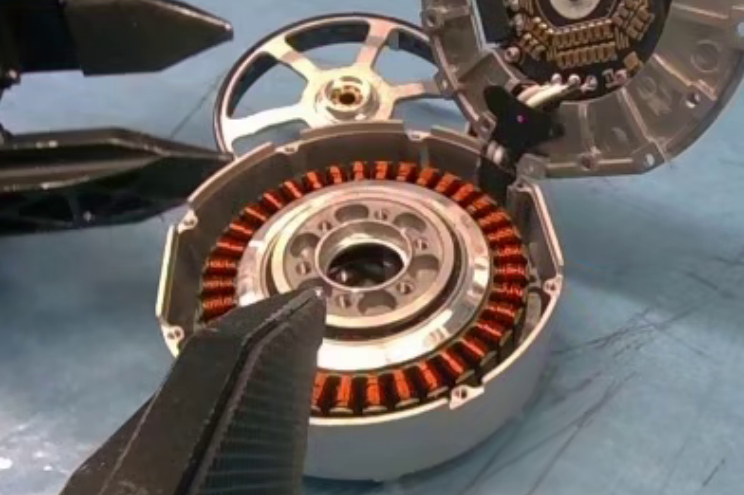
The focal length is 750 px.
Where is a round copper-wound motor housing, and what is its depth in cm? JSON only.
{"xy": [409, 395], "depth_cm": 15.5}
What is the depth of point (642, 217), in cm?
23.2
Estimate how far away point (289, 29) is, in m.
0.251
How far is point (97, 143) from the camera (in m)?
0.195
